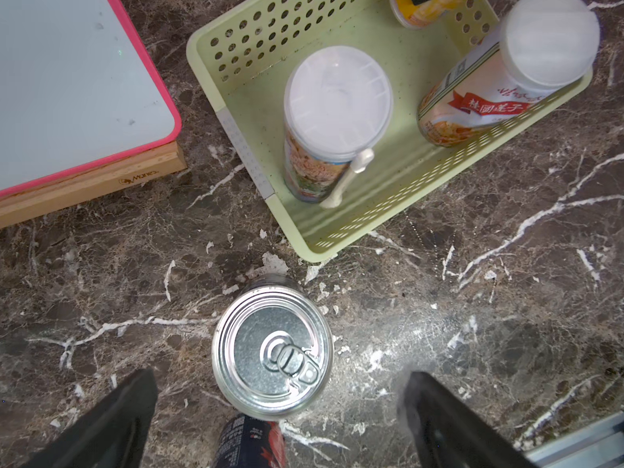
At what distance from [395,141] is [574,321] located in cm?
27.6

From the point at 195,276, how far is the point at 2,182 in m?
0.185

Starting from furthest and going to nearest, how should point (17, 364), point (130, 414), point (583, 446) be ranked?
1. point (583, 446)
2. point (17, 364)
3. point (130, 414)

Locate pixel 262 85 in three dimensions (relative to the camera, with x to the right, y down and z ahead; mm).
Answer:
(-59, -159, 301)

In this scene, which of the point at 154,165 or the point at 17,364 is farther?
the point at 17,364

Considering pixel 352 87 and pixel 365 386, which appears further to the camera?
pixel 365 386

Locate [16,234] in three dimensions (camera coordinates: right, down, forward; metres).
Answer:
(-0.329, 0.001, 0.257)

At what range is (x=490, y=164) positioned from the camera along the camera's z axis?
0.335 metres

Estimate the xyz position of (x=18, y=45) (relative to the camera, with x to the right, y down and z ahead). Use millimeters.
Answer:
(-172, -104, 135)

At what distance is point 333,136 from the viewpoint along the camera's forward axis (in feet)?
0.525

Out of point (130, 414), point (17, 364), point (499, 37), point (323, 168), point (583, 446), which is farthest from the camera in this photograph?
point (583, 446)

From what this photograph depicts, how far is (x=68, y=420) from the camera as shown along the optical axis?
25.6cm

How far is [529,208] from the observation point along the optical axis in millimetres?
339

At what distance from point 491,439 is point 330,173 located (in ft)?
0.504

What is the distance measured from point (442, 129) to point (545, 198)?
15.4 cm

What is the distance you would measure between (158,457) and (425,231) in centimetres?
37.5

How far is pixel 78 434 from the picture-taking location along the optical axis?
0.193 feet

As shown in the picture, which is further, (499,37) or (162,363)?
(162,363)

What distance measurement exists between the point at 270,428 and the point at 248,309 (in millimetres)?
158

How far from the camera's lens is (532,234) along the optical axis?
1.108 ft

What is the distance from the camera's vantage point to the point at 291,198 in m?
0.300

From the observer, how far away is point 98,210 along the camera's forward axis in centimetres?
27.1

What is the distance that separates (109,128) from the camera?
201 millimetres
